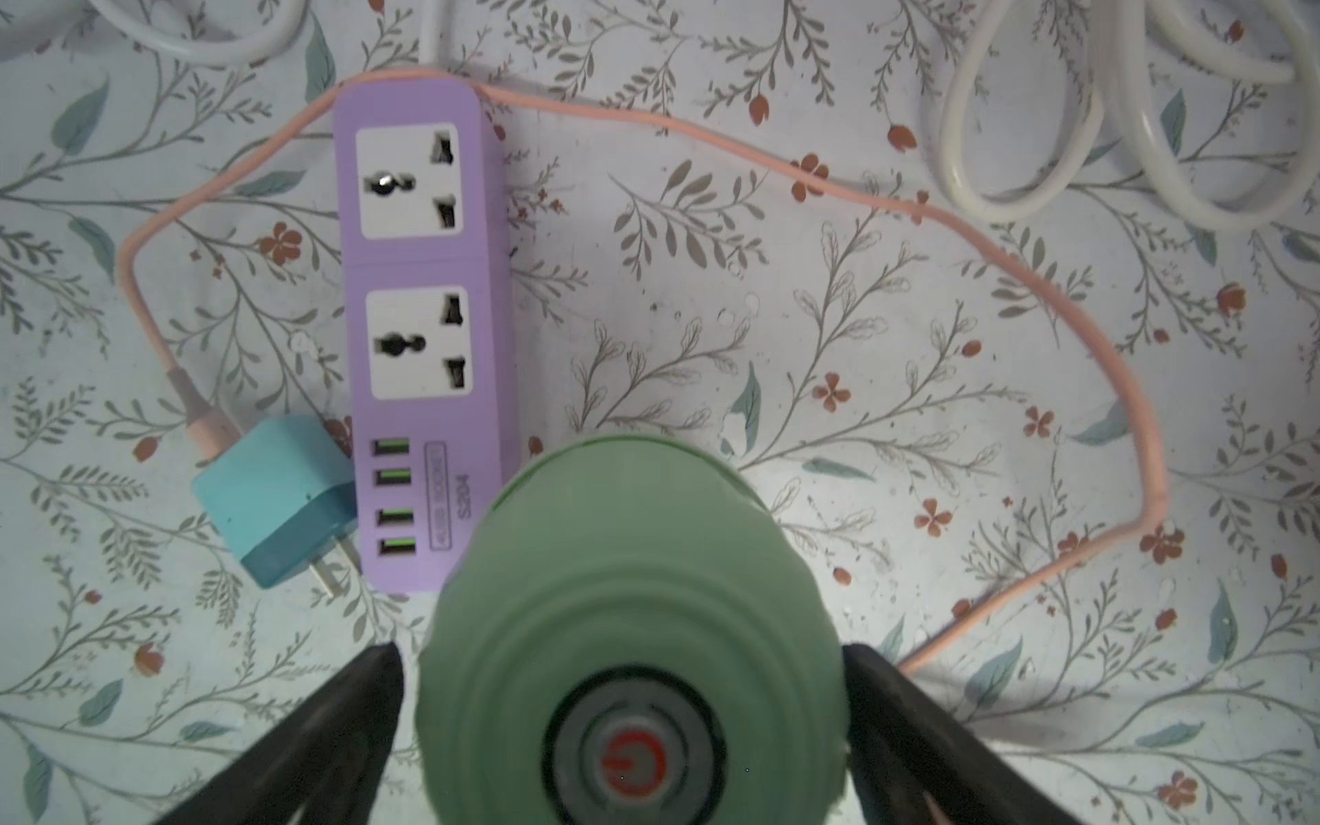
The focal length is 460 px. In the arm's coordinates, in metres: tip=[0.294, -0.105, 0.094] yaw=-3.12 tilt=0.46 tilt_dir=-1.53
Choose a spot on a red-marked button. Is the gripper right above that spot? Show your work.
Red-marked button: pixel (634, 757)
Spot straight below the gripper: (628, 669)
Gap right in the picture ~ 0.001 m
Gap up in the picture ~ 0.003 m
Picture right, in the arm's axes = (cos(yaw), sin(yaw)) = (cos(-3.12), sin(-3.12)) = (-1.000, -0.022)
Picture up, in the arm's axes = (-sin(yaw), cos(yaw)) = (0.022, -1.000)
Move = gap right * picture right + gap up * picture up = 0.001 * (-1.000, -0.022) + 0.003 * (0.022, -1.000) = (-0.001, -0.003) m
Goal = tip + move = (0.294, -0.105) + (-0.001, -0.003) = (0.293, -0.108) m
Distance to move = sqrt((-0.001)**2 + (-0.003)**2) = 0.003 m
Lined up (within 0.02 m)? 0.003 < 0.02, so yes
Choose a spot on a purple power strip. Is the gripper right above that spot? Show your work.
Purple power strip: pixel (421, 287)
Spot straight below the gripper: (628, 669)
Gap right in the picture ~ -0.067 m
Gap up in the picture ~ 0.086 m
Picture right, in the arm's axes = (cos(yaw), sin(yaw)) = (cos(-3.12), sin(-3.12)) = (-1.000, -0.022)
Picture up, in the arm's axes = (-sin(yaw), cos(yaw)) = (0.022, -1.000)
Move = gap right * picture right + gap up * picture up = -0.067 * (-1.000, -0.022) + 0.086 * (0.022, -1.000) = (0.069, -0.085) m
Goal = tip + move = (0.294, -0.105) + (0.069, -0.085) = (0.363, -0.190) m
Distance to move = sqrt(0.069**2 + (-0.085)**2) = 0.109 m
Lined up (within 0.02 m)? 0.109 >= 0.02, so no
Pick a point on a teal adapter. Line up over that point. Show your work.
Teal adapter: pixel (276, 500)
Spot straight below the gripper: (628, 669)
Gap right in the picture ~ -0.120 m
Gap up in the picture ~ 0.021 m
Picture right, in the arm's axes = (cos(yaw), sin(yaw)) = (cos(-3.12), sin(-3.12)) = (-1.000, -0.022)
Picture up, in the arm's axes = (-sin(yaw), cos(yaw)) = (0.022, -1.000)
Move = gap right * picture right + gap up * picture up = -0.120 * (-1.000, -0.022) + 0.021 * (0.022, -1.000) = (0.120, -0.018) m
Goal = tip + move = (0.294, -0.105) + (0.120, -0.018) = (0.414, -0.123) m
Distance to move = sqrt(0.120**2 + (-0.018)**2) = 0.121 m
Lined up already (within 0.02 m)? 0.121 >= 0.02, so no
